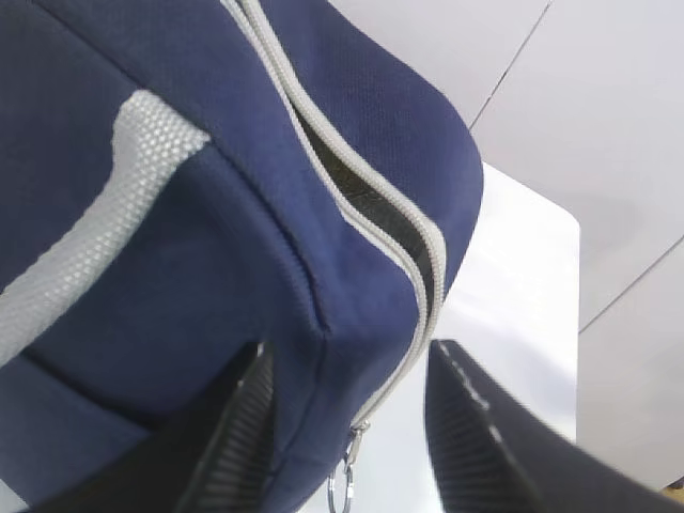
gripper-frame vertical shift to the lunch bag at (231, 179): 4.1 cm up
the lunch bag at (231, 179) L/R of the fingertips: left
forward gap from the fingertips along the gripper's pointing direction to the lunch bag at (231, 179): 2.1 cm
